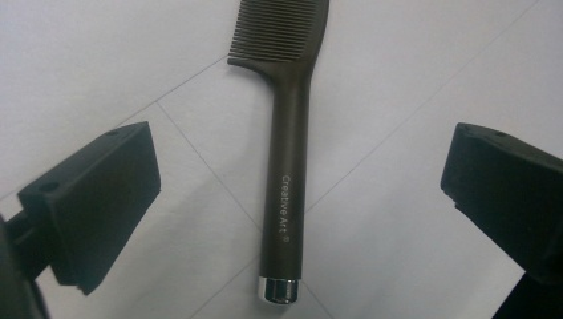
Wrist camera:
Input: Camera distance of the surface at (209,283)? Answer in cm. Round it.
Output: ~13 cm
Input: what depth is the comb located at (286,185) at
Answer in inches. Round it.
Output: ~5 in
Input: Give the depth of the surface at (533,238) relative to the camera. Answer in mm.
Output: ~63 mm
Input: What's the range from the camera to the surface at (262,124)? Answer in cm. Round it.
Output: ~15 cm
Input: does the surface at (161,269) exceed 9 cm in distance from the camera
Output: yes
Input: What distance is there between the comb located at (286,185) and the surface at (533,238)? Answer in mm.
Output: ~88 mm
